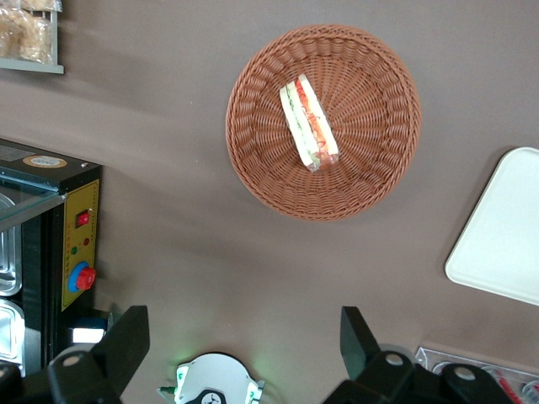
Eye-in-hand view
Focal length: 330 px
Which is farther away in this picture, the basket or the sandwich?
The basket, I'd say.
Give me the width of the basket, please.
Around 29.0 cm, I'd say.
